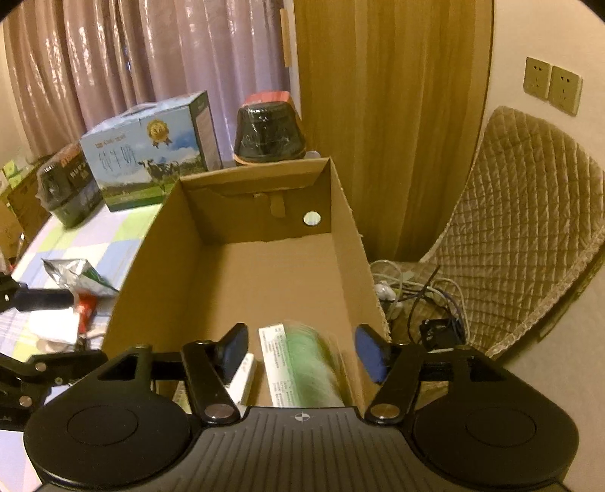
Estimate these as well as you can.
> Quick one: depth of pixel (456, 305)? (Unit: centimeters) Round it.
67
> What's the depth of pixel (298, 248) in this frame? (Unit: centimeters) Round it.
43
> Would you say pixel (495, 141) lies more than 34 cm from where the camera is? True or false?
True
> please estimate depth for pixel (495, 276)
(Unit: centimeters) Round it.
56
> How far is pixel (480, 336) from where the picture was taken? (Unit: centimeters) Round it.
59
